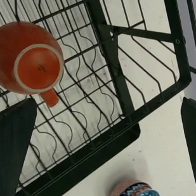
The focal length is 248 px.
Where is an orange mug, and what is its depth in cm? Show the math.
Location: (25, 58)
Endpoints: (14, 92), (40, 27)
Size in the image = sqrt((40 - 14)**2 + (92 - 27)**2) = 70 px
True size ~ 5.6 cm
Depth = focal length * true size / size in the image = 248 * 5.6 / 70 = 19.8 cm
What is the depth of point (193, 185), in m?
0.815
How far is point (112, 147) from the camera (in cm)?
51.9
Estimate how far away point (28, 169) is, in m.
0.459
